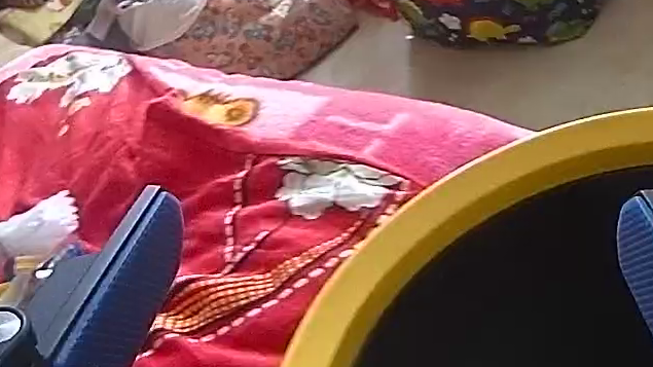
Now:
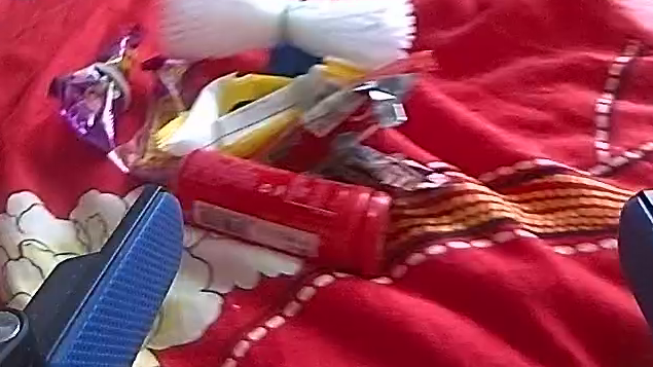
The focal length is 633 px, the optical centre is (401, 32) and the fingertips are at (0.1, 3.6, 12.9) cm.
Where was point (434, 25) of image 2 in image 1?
[113, 202]
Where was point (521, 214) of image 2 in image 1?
[174, 322]
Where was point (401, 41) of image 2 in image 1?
[66, 227]
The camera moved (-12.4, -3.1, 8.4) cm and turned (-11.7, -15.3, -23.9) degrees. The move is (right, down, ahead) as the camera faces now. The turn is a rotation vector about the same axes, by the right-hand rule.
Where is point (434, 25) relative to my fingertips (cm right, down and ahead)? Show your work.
Same point in image 1: (113, 202)
Lens distortion: too large to triangulate
Depth ≈ 36.9 cm
Right of the camera = (x − centre x) × depth ÷ focal length = (434 − 401) × 36.9 ÷ 633 = 1.9 cm
Down from the camera = (y − centre y) × depth ÷ focal length = (25 − 32) × 36.9 ÷ 633 = -0.4 cm
From the fingertips = (right, down, depth) − fingertips = (1.9, -0.4, 36.9) − (0.1, 3.6, 12.9) = (1.8, -4.0, 24.0) cm
Would closing now pinch that exact spot? no
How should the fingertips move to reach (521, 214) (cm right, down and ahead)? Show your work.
Same point in image 1: (174, 322)
Lens distortion: too large to triangulate
Depth ≈ 25.2 cm
Right of the camera ≈ 5.0 cm
Down from the camera ≈ 7.6 cm
From the fingertips = (right, down, depth) − fingertips = (5.0, 7.6, 25.2) − (0.1, 3.6, 12.9) = (4.9, 4.0, 12.3) cm
Would closing now pinch that exact spot? no
